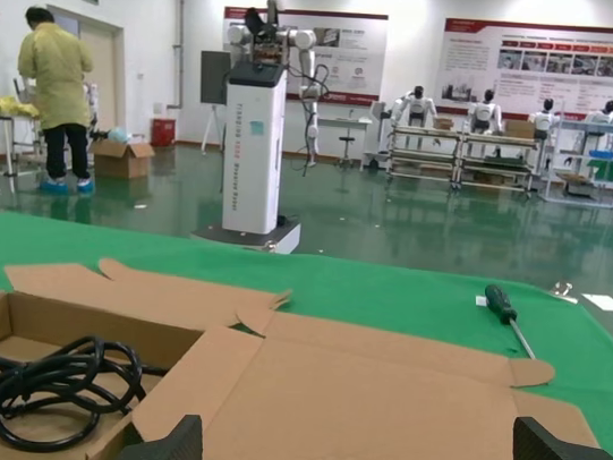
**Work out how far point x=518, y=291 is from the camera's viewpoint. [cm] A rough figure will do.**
72 cm

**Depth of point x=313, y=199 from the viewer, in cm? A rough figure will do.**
473 cm

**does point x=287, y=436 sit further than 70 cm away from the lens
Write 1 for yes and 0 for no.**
0

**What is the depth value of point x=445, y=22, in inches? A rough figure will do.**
246 in

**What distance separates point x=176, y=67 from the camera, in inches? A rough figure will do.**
282 in

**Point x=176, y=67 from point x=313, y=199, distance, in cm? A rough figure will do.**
394 cm

